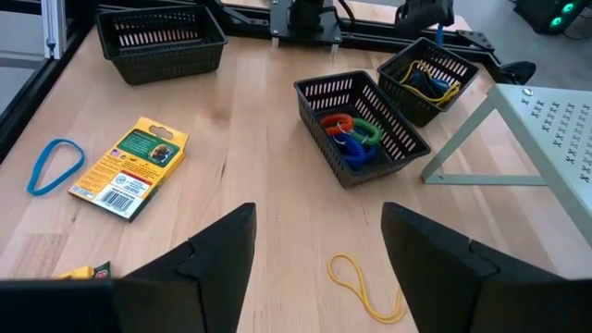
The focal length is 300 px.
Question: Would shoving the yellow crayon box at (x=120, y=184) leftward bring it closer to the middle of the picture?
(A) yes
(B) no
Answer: B

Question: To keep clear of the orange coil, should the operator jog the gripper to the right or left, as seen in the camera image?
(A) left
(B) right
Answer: A

